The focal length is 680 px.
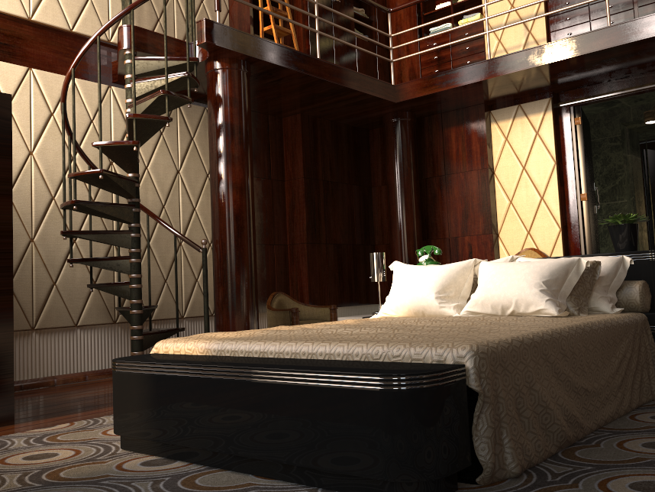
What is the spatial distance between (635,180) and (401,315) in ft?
16.1

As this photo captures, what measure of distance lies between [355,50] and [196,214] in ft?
7.99

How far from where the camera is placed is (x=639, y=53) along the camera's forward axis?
16.5 feet

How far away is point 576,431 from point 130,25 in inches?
148

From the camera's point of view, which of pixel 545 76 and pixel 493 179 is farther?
pixel 493 179

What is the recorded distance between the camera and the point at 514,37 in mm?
6154

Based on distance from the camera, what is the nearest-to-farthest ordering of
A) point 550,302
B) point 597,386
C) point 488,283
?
point 597,386 → point 550,302 → point 488,283

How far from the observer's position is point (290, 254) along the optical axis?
6361 millimetres

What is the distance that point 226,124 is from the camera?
4735mm

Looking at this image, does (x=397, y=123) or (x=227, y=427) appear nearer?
(x=227, y=427)

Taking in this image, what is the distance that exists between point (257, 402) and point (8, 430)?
162 cm

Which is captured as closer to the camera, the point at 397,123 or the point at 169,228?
the point at 169,228

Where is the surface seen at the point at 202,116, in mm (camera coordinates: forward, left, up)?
(5739, 1057, 1097)

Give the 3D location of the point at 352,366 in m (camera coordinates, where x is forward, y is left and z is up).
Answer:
(1.90, -0.07, -0.34)

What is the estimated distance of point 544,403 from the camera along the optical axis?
205 cm

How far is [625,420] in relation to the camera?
8.23 ft

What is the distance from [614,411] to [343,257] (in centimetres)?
423

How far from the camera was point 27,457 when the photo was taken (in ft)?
7.99

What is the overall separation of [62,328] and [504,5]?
4.70 m

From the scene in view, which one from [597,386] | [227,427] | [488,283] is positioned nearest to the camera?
[227,427]

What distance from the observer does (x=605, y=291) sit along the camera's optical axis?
3121mm

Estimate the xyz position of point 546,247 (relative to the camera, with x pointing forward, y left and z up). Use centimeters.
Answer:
(592, -193, -1)

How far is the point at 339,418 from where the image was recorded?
1.79 meters
